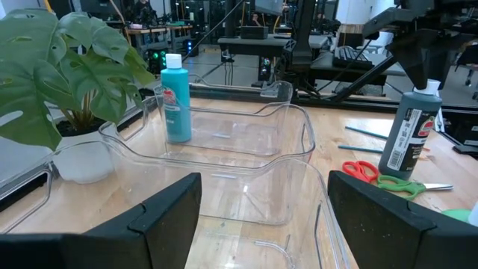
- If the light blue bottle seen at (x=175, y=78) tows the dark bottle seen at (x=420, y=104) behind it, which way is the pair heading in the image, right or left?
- left
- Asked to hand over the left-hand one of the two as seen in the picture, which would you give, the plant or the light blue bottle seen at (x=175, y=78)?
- the plant
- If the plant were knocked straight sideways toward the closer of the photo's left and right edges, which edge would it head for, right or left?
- left
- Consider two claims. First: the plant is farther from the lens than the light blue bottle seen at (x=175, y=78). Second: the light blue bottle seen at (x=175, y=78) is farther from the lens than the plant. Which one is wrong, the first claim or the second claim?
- the first claim
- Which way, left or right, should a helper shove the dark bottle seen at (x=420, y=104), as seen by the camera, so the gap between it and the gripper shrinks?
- left
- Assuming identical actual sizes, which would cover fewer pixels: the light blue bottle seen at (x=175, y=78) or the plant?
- the light blue bottle
